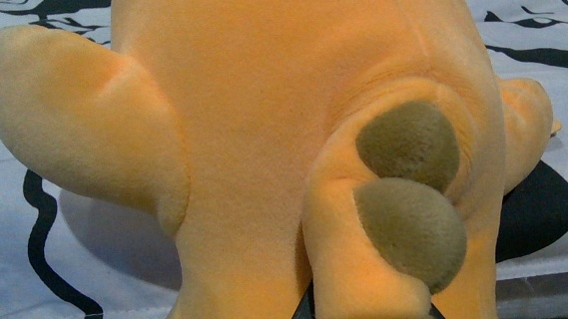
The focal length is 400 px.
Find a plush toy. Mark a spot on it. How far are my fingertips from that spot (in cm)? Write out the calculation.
Where the fingertips would meet: at (350, 252), depth ≈ 10.0 cm
Plush toy: at (300, 90), depth ≈ 9.3 cm
Forward = object depth - fingertip depth = 9.3 - 10.0 = -0.7 cm
Right of the fingertips ≈ -1.2 cm
Down from the fingertips ≈ -4.0 cm
Distance = √(forward² + right² + down²) = √((-0.7)² + (-1.2)² + (-4.0)²) = 4.2 cm
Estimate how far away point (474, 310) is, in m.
0.11
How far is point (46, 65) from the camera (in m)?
0.10
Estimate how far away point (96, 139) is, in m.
0.10
